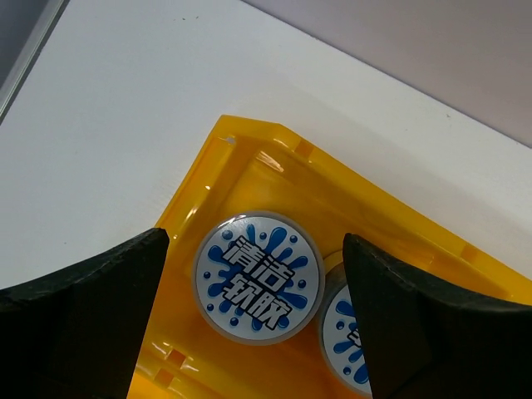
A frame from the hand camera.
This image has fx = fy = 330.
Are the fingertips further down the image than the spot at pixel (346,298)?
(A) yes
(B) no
B
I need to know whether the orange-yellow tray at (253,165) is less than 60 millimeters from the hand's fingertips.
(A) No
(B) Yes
A
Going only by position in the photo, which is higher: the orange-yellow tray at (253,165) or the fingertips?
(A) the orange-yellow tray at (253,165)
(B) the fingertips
A
